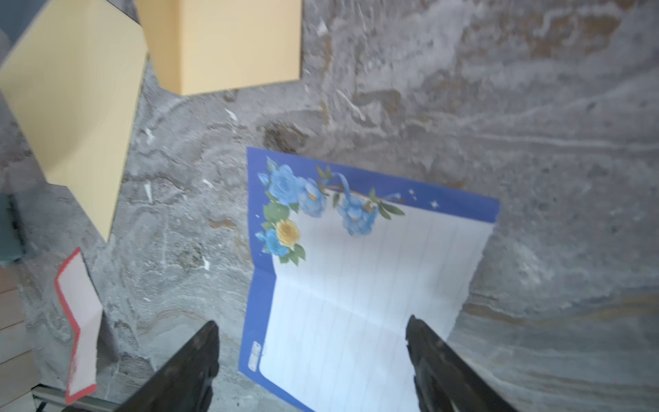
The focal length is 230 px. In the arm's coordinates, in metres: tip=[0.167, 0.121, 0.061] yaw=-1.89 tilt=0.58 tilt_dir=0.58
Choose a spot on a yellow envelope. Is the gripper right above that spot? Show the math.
Yellow envelope: pixel (220, 45)
Spot straight below the gripper: (358, 281)
Offset right in the image ≈ -0.111 m
Offset up in the image ≈ 0.152 m
Image right, in the arm's axes = (cos(yaw), sin(yaw)) = (cos(-1.89), sin(-1.89)) = (-0.314, -0.949)
Image up, in the arm's axes = (-sin(yaw), cos(yaw)) = (0.949, -0.314)
Move = offset right · image right + offset up · image up = -0.111 · (-0.314, -0.949) + 0.152 · (0.949, -0.314) = (0.179, 0.058) m
Goal = tip + move = (0.167, 0.121) + (0.179, 0.058) = (0.346, 0.179) m
Distance to move = √(0.179² + 0.058²) = 0.188 m
Lined up (within 0.02 m)? 0.188 ≥ 0.02, so no
